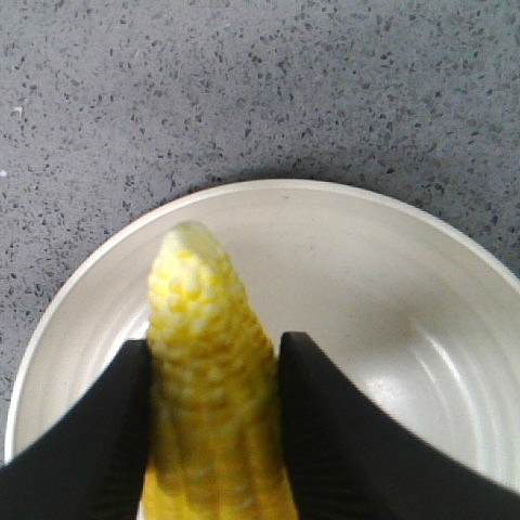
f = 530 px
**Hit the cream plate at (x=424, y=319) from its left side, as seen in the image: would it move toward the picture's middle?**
no

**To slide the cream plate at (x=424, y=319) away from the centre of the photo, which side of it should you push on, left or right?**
left

